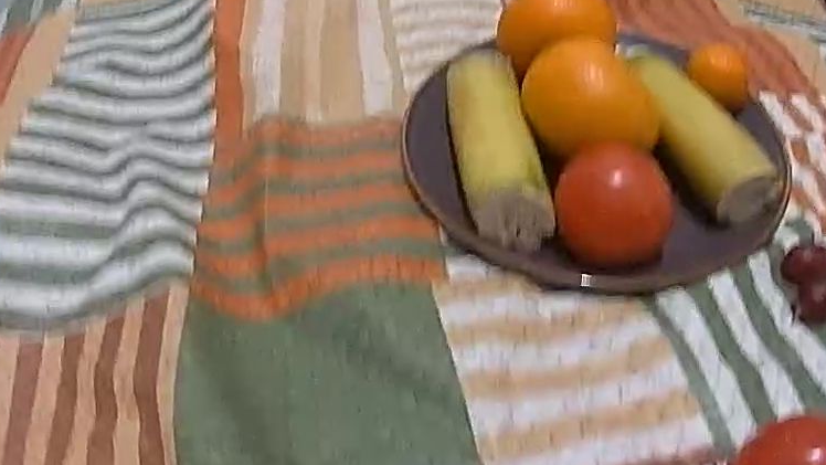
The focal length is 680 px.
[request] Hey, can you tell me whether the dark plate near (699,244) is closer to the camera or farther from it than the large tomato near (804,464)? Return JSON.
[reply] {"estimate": "farther"}
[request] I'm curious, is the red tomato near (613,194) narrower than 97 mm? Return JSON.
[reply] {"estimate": true}
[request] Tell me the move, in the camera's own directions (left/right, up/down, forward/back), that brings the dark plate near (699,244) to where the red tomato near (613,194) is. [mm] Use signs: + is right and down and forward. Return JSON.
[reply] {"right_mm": -46, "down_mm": -14, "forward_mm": -38}
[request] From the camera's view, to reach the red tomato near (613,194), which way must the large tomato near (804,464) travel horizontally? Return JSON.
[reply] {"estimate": "left"}
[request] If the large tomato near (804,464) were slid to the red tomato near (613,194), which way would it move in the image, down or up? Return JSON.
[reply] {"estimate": "up"}
